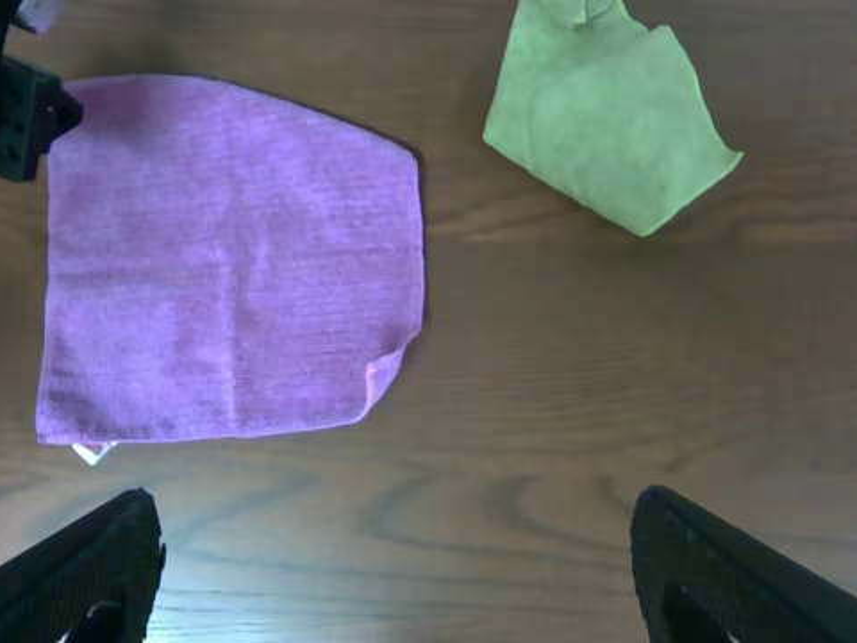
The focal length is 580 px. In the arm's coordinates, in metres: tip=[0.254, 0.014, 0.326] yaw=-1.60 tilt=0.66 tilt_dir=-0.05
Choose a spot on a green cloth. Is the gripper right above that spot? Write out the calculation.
Green cloth: at (600, 122)
Where the gripper would land: (381, 472)
Error right in the image ~ 0.168 m
Error up in the image ~ 0.263 m
Image right, in the arm's axes = (cos(yaw), sin(yaw)) = (cos(-1.60), sin(-1.60)) = (-0.029, -1.000)
Image up, in the arm's axes = (-sin(yaw), cos(yaw)) = (1.000, -0.029)
Move = error right * image right + error up * image up = 0.168 * (-0.029, -1.000) + 0.263 * (1.000, -0.029) = (0.258, -0.176) m
Goal = tip + move = (0.254, 0.014) + (0.258, -0.176) = (0.512, -0.162) m
Length of the move = sqrt(0.258**2 + (-0.176)**2) = 0.312 m
Lined up (within 0.02 m)? 0.312 >= 0.02, so no
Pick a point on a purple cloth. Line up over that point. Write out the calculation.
Purple cloth: at (236, 258)
Where the gripper would land: (381, 472)
Error right in the image ~ -0.114 m
Error up in the image ~ 0.161 m
Image right, in the arm's axes = (cos(yaw), sin(yaw)) = (cos(-1.60), sin(-1.60)) = (-0.029, -1.000)
Image up, in the arm's axes = (-sin(yaw), cos(yaw)) = (1.000, -0.029)
Move = error right * image right + error up * image up = -0.114 * (-0.029, -1.000) + 0.161 * (1.000, -0.029) = (0.164, 0.109) m
Goal = tip + move = (0.254, 0.014) + (0.164, 0.109) = (0.418, 0.123) m
Length of the move = sqrt(0.164**2 + 0.109**2) = 0.197 m
Lined up before the move (within 0.02 m)? 0.197 >= 0.02, so no
